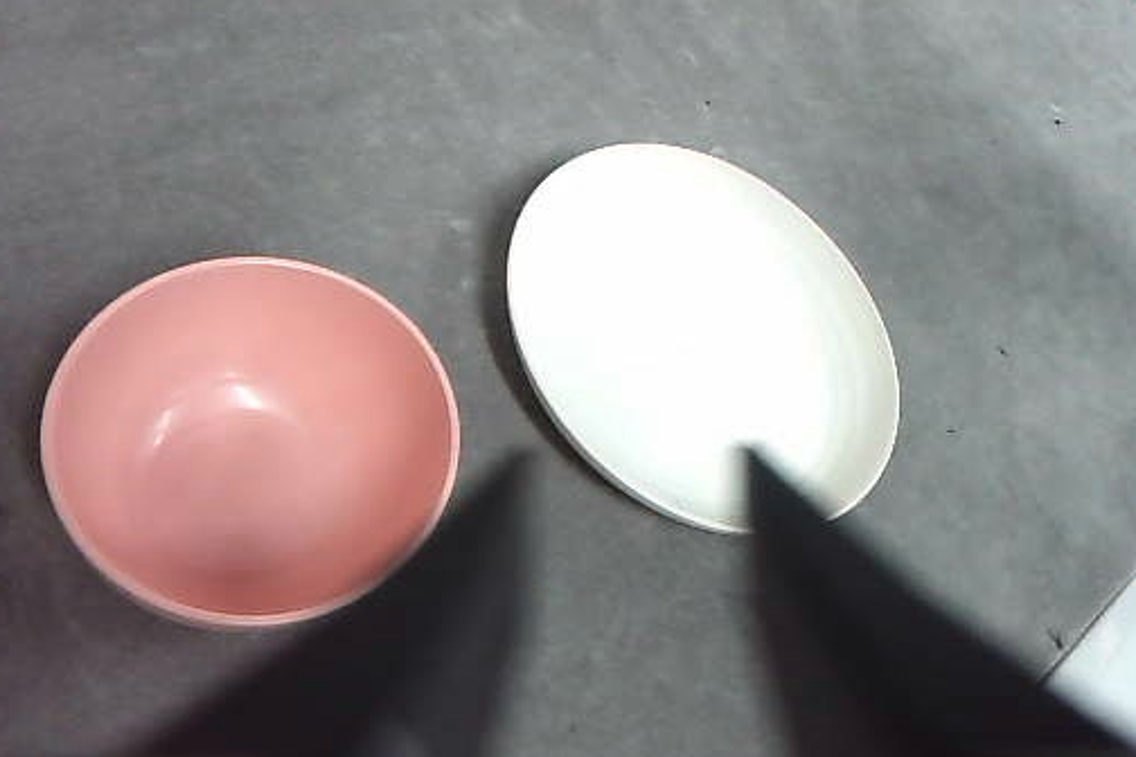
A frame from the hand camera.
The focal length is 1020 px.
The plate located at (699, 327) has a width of 19.7 cm.
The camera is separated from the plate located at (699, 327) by 47.9 cm.
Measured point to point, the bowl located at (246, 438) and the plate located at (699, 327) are 20.8 cm apart.
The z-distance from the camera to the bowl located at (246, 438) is 35.2 cm.
